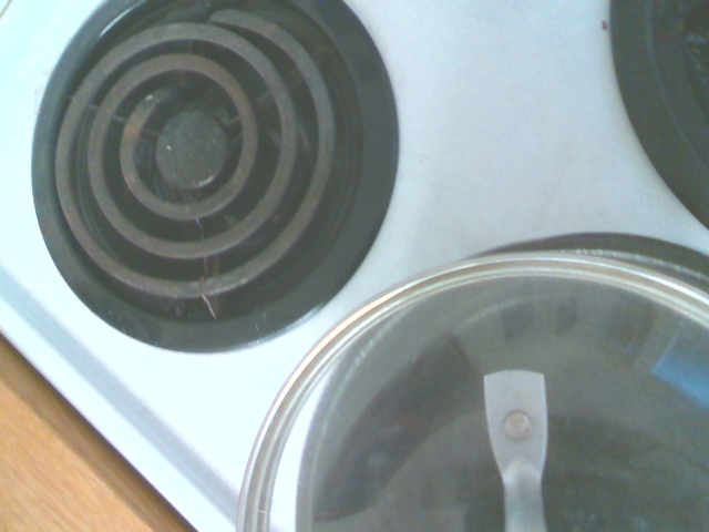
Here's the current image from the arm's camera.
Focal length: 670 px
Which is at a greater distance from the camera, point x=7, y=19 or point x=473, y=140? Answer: point x=7, y=19
